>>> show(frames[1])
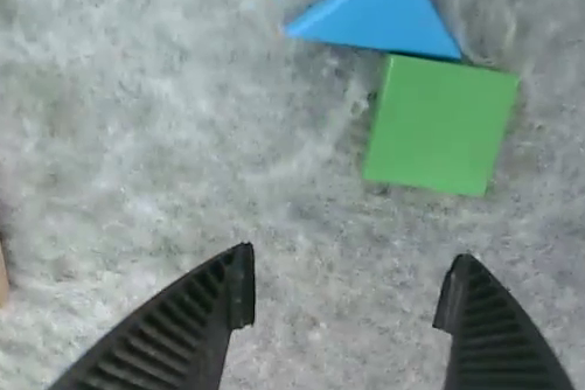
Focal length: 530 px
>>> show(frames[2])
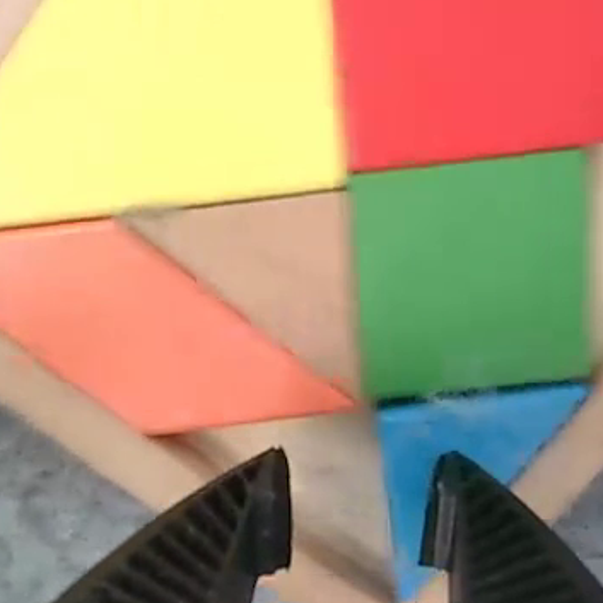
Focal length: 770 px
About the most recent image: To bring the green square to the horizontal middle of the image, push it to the left.
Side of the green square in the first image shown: right.
